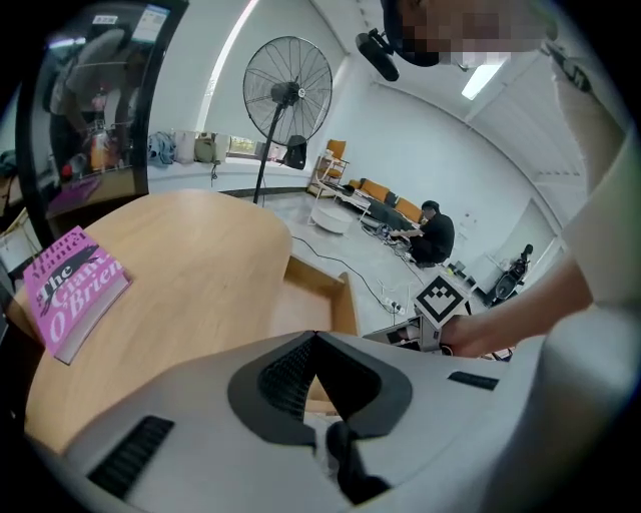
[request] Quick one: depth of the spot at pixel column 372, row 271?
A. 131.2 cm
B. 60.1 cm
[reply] A. 131.2 cm
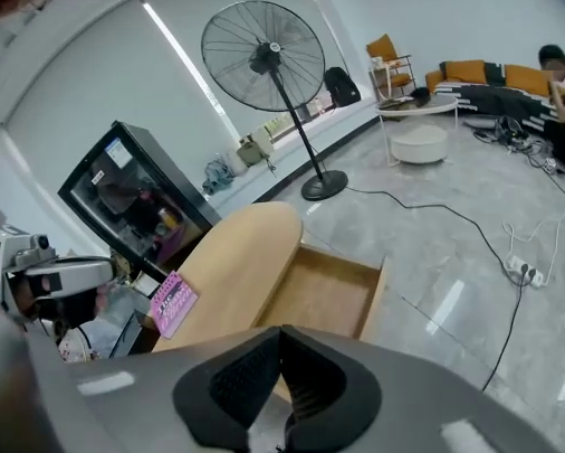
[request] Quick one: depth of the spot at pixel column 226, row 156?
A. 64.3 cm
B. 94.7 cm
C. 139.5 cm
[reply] C. 139.5 cm
